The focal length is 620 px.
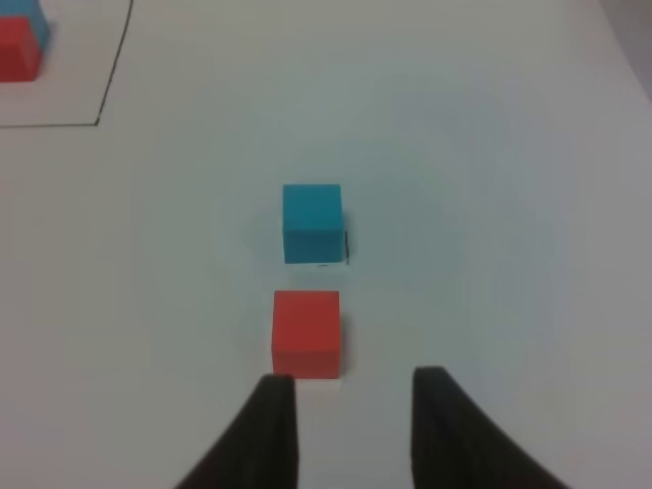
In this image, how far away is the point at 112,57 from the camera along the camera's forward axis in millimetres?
570

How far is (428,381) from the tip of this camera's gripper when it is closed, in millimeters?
20

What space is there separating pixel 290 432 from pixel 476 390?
0.300 metres

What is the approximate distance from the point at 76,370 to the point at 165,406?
0.061 meters

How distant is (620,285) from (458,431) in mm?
393

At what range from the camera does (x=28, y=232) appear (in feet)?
1.447

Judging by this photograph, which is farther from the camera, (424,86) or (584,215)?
(424,86)

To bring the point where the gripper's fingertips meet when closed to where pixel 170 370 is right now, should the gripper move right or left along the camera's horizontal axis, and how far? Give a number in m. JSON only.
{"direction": "left", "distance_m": 0.099}

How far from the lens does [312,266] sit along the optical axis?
436mm

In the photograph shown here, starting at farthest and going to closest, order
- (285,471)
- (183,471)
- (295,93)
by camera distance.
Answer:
(295,93) > (183,471) > (285,471)

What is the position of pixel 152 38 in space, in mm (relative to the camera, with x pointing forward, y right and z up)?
(591, -166, 196)

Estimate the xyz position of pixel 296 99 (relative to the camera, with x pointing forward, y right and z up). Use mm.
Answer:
(547, -28, 129)

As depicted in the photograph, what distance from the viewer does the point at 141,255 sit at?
434 millimetres

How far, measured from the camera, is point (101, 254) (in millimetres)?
433

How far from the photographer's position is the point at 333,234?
415 millimetres

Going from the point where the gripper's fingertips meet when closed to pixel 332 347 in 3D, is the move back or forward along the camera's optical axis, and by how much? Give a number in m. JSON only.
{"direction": "forward", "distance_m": 0.239}

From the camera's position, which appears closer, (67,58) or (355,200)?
(355,200)

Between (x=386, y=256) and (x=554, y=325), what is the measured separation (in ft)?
0.398

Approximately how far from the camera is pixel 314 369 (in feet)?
1.226

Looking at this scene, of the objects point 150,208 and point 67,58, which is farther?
point 67,58

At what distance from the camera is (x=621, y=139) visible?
21.04 inches

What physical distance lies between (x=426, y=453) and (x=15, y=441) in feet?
1.051

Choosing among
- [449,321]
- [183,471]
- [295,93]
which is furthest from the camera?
[295,93]

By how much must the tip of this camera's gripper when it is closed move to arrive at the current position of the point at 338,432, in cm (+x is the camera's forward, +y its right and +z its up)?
(24.2, 0.4, -7.9)

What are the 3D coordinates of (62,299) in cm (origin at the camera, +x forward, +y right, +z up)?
(40.9, -17.4, -3.5)

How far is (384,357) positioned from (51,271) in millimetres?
230

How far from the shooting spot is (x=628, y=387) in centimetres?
39.0
